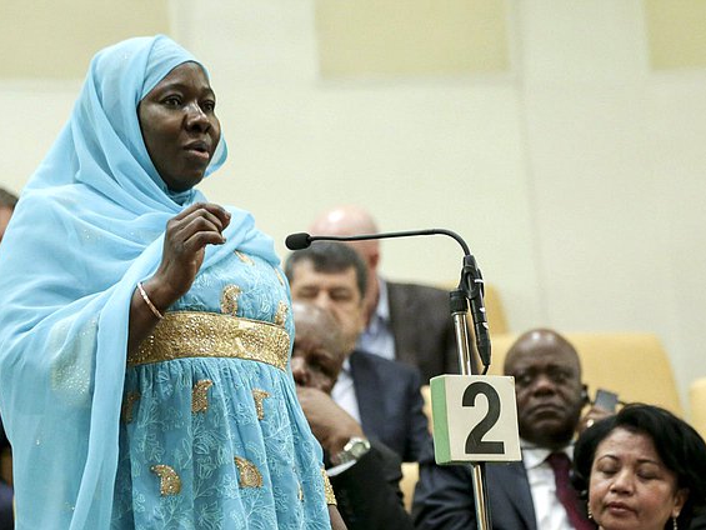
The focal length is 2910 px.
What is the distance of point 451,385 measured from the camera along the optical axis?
473 cm

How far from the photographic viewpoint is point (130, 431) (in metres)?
4.75

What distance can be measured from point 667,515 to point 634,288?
565cm

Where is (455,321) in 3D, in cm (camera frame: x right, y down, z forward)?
(17, 10, 493)

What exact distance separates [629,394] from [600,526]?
12.4 feet

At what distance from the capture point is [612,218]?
41.4 feet

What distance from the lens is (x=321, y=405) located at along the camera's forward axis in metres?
6.95

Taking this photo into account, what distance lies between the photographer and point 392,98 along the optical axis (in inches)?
496

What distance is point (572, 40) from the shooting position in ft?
42.4

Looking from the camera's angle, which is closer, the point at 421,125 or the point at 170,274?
the point at 170,274

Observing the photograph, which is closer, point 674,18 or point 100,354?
point 100,354

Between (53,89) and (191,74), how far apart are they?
6.68 metres

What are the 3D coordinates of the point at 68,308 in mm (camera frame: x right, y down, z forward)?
(-465, 70, 4753)

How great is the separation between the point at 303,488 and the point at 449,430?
1.62 feet

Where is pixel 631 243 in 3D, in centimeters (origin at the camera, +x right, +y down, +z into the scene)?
(120, -9, 1260)

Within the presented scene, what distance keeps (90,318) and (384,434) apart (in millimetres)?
4129

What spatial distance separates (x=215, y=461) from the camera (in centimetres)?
475

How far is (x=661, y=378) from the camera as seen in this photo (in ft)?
36.3

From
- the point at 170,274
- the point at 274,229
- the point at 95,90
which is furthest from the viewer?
the point at 274,229

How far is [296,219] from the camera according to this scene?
1216 centimetres

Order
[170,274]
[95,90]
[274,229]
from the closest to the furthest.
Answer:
[170,274]
[95,90]
[274,229]

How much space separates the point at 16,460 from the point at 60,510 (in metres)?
0.18
